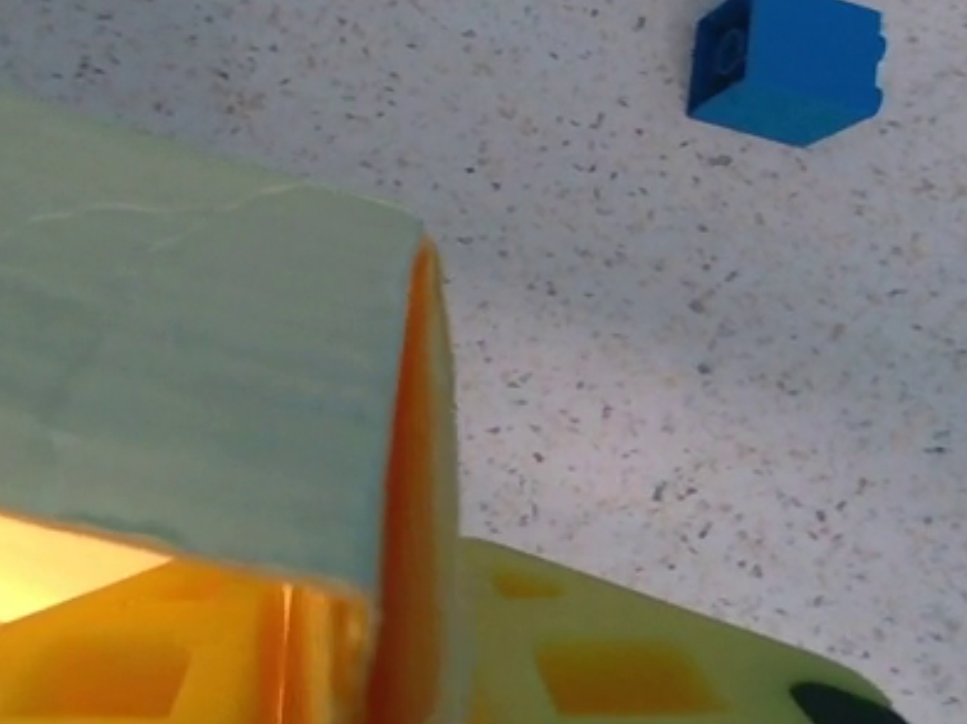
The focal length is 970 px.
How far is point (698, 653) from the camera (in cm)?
6.8
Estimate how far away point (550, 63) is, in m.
0.280
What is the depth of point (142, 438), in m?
0.071
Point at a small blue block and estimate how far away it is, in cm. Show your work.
Location: (787, 55)
Endpoints: (697, 38), (875, 88)
Size in the image = √((875 - 697)² + (88 - 38)²) = 185 px
True size ≈ 5.0 cm
Depth = focal length × true size / size in the image = 970 × 5.0 / 185 = 26.2 cm
